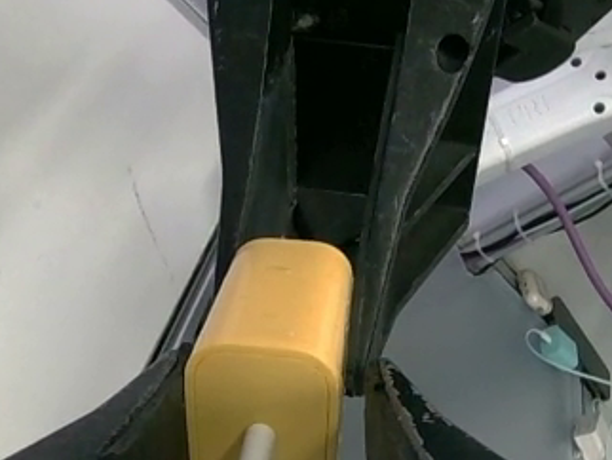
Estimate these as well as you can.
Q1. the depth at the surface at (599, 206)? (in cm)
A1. ~81.3 cm

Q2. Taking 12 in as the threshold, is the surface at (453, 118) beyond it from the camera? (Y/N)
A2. N

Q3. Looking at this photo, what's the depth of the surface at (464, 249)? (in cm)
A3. ~89.6 cm

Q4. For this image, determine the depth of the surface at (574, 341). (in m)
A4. ~0.995 m

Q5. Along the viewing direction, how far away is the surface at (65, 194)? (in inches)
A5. ~20.5 in

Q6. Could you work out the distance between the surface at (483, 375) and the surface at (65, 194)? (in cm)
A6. ~49.6 cm

